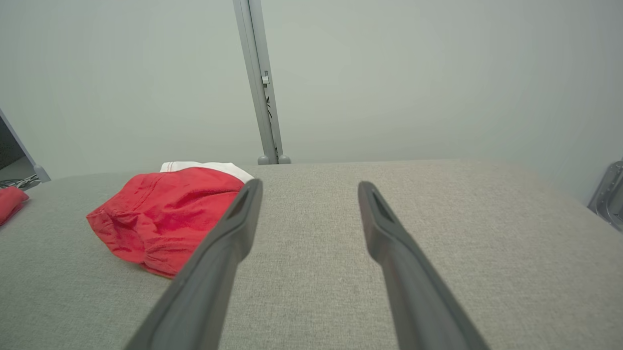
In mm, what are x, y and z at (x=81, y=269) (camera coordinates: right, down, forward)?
(-272, 112, 279)

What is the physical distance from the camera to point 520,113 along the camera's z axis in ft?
2.081

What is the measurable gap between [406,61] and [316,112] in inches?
10.44

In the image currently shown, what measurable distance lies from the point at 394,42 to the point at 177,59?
57.6 cm

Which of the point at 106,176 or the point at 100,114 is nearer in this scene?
the point at 106,176

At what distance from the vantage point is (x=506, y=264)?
0.244 m

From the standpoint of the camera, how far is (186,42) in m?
0.643

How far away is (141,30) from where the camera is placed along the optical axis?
2.089 ft

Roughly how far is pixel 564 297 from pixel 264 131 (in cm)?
70.9

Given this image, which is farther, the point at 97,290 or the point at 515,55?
the point at 515,55

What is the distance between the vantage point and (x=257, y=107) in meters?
0.718

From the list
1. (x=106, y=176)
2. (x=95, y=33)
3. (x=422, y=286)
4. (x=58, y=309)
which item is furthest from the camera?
(x=95, y=33)

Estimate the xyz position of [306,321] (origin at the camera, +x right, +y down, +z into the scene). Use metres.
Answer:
(-0.005, 0.128, 0.213)

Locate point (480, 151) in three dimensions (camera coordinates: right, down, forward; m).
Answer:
(0.493, -0.068, 0.704)

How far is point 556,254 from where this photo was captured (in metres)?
0.248

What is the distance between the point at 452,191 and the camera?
1.179 feet

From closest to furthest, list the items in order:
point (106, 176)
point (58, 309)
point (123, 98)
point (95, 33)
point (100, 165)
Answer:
point (58, 309) < point (106, 176) < point (95, 33) < point (123, 98) < point (100, 165)

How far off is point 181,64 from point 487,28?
78.0 cm

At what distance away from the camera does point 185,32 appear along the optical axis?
2.065ft

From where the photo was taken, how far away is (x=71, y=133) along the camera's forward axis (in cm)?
82.8

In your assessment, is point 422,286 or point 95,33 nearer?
point 422,286

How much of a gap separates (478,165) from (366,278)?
330 millimetres

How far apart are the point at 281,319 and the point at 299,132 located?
58.6 centimetres
